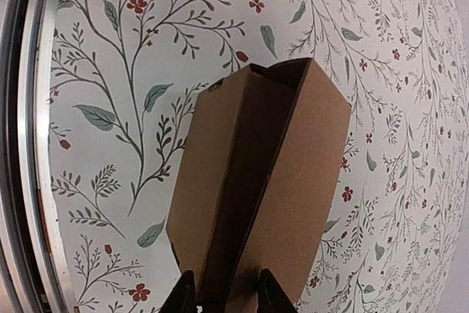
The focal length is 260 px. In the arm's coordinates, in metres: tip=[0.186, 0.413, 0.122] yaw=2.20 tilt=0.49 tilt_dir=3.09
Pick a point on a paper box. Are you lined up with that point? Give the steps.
Paper box: at (283, 170)
Spot straight below the gripper: (226, 281)
Gap right in the picture ≈ 0.022 m
Gap up in the picture ≈ 0.044 m
Picture right, in the arm's axes = (cos(yaw), sin(yaw)) = (cos(2.20), sin(2.20)) = (-0.589, 0.808)
Picture up, in the arm's axes = (-sin(yaw), cos(yaw)) = (-0.808, -0.589)
Move = gap right × picture right + gap up × picture up = 0.022 × (-0.589, 0.808) + 0.044 × (-0.808, -0.589) = (-0.049, -0.008) m
Target = tip + move = (0.186, 0.413) + (-0.049, -0.008) = (0.137, 0.405) m
Length of the move = √((-0.049)² + (-0.008)²) = 0.050 m
Lined up (within 0.02 m)? 0.050 ≥ 0.02, so no
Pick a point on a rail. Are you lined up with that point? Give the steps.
Rail: at (26, 117)
Spot straight below the gripper: (226, 281)
Gap right in the picture ≈ -0.123 m
Gap up in the picture ≈ 0.075 m
Picture right, in the arm's axes = (cos(yaw), sin(yaw)) = (cos(2.20), sin(2.20)) = (-0.589, 0.808)
Picture up, in the arm's axes = (-sin(yaw), cos(yaw)) = (-0.808, -0.589)
Move = gap right × picture right + gap up × picture up = -0.123 × (-0.589, 0.808) + 0.075 × (-0.808, -0.589) = (0.012, -0.144) m
Target = tip + move = (0.186, 0.413) + (0.012, -0.144) = (0.198, 0.269) m
Length of the move = √(0.012² + (-0.144)²) = 0.144 m
Lined up (within 0.02 m)? 0.144 ≥ 0.02, so no
